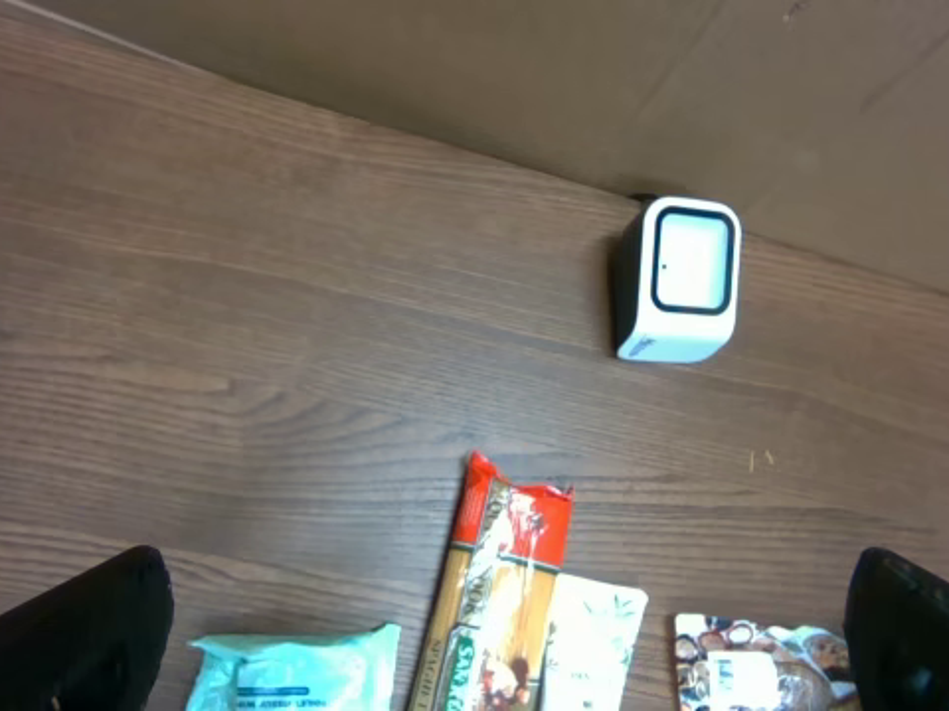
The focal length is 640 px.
estimated depth of the orange-ended packet at <481, 662> ... 17.0 inches.
claw alignment to the orange-ended packet at <481, 662> ... Left by 0.5 inches, down by 11.9 inches.
